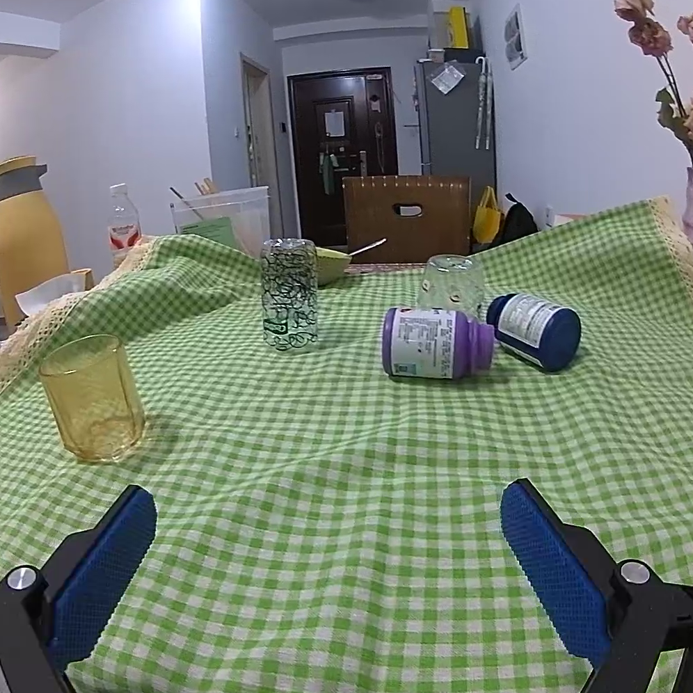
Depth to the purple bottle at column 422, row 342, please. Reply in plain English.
It's 36.7 centimetres away.
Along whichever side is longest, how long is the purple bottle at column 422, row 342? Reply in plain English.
I'd say 10.0 centimetres.
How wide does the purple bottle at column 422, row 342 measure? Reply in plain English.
Around 6.1 centimetres, I'd say.
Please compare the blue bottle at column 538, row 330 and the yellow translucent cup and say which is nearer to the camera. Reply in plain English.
The yellow translucent cup, it seems.
